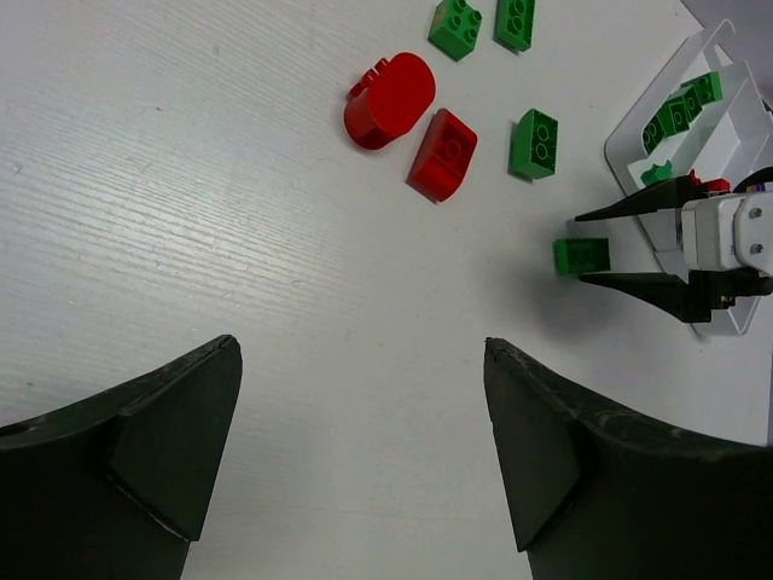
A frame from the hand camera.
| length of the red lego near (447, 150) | 2 inches |
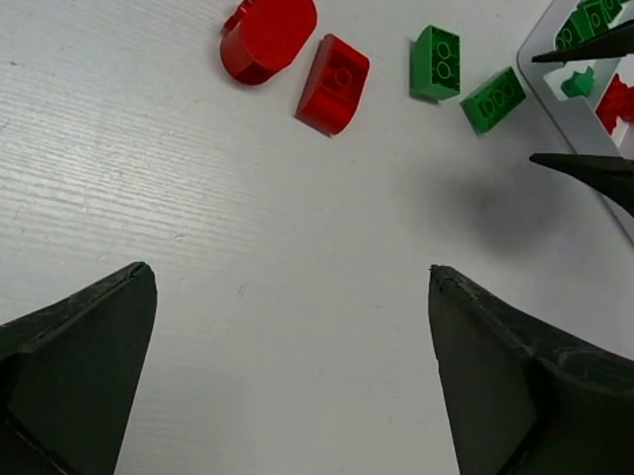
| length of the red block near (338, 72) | 2 inches |
